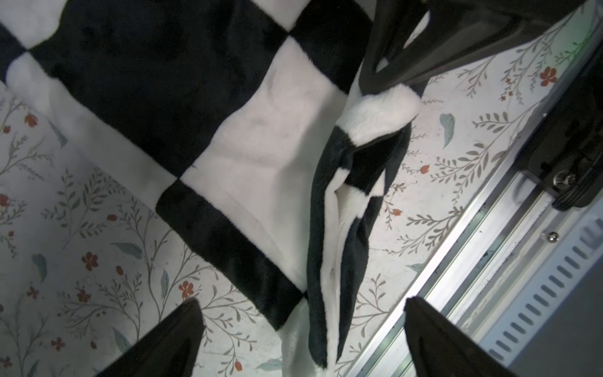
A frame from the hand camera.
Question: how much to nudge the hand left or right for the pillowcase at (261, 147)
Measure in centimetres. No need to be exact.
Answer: Left by 3 cm.

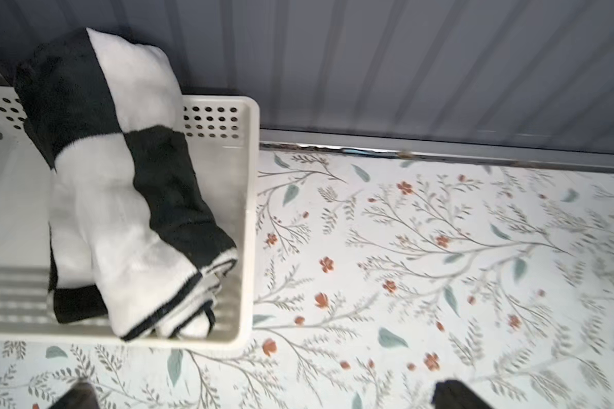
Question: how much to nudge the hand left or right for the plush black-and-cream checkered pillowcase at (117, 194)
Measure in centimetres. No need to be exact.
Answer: Left by 11 cm.

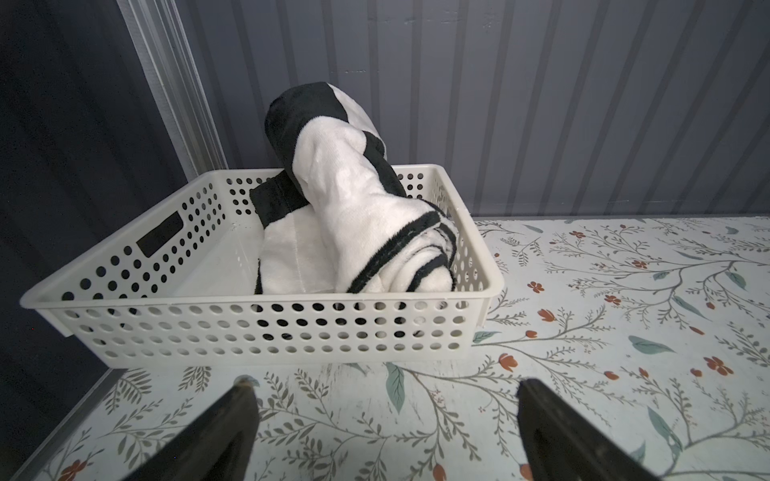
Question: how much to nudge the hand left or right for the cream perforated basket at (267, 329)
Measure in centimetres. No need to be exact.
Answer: Left by 9 cm.

